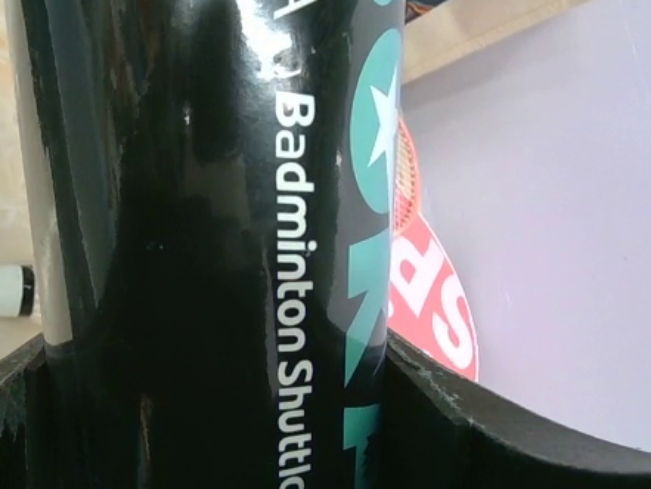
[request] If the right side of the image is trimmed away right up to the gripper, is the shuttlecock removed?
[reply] No
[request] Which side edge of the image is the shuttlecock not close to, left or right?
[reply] Right
